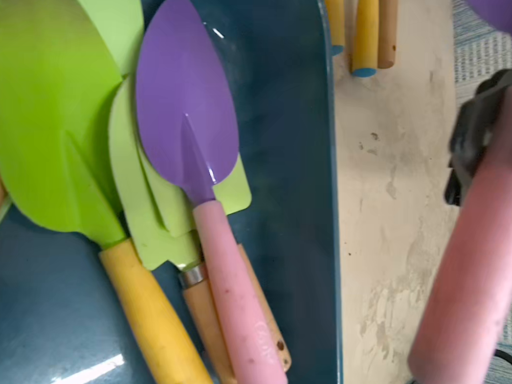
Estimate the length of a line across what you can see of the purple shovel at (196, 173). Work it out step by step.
True size ≈ 18.7 cm
Edges: (163, 1), (236, 378)
Size in pixels = √((236 − 163)² + (378 − 1)²) = 384 px
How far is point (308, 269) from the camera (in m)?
0.21
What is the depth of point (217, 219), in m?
0.18
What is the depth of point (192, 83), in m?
0.19
